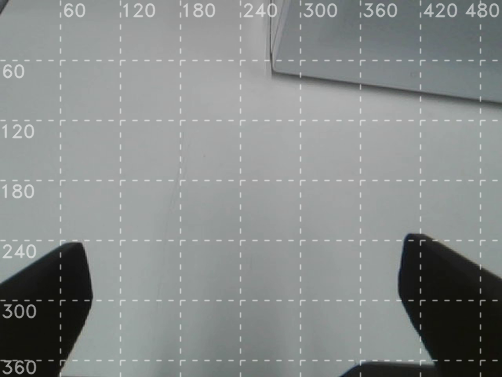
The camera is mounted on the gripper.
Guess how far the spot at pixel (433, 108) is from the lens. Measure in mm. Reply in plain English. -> The spot at pixel (433, 108) sits about 529 millimeters away.
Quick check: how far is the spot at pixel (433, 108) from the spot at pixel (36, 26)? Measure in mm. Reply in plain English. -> They're about 437 millimeters apart.
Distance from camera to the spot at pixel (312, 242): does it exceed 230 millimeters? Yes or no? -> yes
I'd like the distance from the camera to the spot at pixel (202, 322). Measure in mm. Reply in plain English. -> 356 millimeters, roughly.
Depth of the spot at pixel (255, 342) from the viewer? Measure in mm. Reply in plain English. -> Depth: 352 millimeters.
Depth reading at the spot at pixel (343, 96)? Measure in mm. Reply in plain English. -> It's about 513 millimeters away.
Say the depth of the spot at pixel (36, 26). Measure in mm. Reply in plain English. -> Roughly 510 millimeters.
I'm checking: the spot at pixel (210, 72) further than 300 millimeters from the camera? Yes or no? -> yes
